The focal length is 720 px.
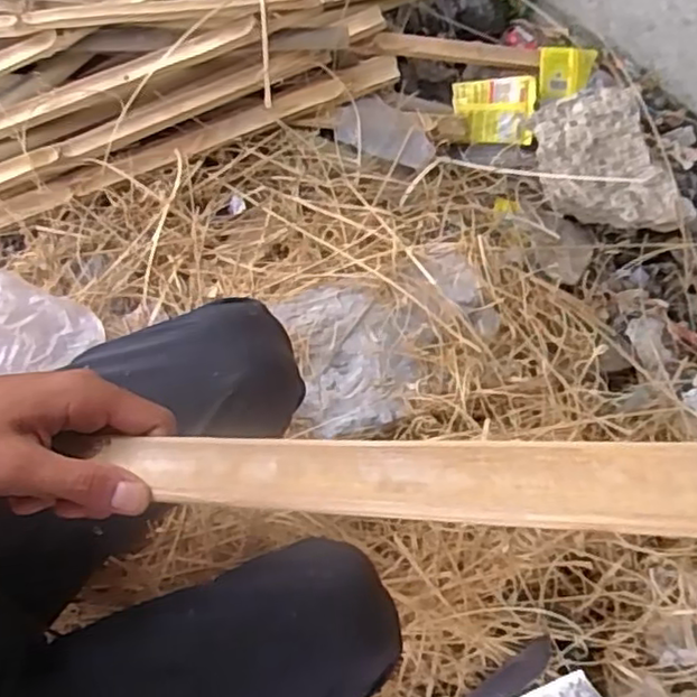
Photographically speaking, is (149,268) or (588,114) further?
(588,114)

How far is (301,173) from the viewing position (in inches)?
40.23

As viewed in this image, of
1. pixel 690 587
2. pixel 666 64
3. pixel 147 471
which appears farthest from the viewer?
pixel 666 64

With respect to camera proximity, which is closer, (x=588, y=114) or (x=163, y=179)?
(x=163, y=179)

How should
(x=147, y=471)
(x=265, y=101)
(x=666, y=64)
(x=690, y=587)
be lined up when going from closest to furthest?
1. (x=147, y=471)
2. (x=690, y=587)
3. (x=265, y=101)
4. (x=666, y=64)

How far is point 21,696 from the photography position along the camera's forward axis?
0.514m

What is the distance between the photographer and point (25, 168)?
2.984ft

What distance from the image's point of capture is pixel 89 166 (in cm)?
93.0

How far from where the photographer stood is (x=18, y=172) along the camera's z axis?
2.972ft

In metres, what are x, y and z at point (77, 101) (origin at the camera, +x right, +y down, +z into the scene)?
(-0.360, -0.327, 0.923)

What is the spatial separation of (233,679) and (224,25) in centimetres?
81.9

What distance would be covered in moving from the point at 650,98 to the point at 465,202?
0.341m

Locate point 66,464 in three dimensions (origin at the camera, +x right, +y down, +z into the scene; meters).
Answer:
(-0.137, 0.056, 0.335)

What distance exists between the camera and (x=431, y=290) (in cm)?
91.0

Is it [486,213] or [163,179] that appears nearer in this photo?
[163,179]

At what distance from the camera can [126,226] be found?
935 mm

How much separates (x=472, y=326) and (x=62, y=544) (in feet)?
1.845

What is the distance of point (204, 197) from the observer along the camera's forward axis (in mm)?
975

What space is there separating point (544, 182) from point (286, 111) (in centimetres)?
38.3

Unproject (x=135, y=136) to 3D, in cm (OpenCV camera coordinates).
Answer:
(-29.1, -28.8, 95.1)

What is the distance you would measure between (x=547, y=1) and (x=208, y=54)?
0.545m

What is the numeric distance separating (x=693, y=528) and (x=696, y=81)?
1.032 meters

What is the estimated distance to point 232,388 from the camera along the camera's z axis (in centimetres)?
49.5
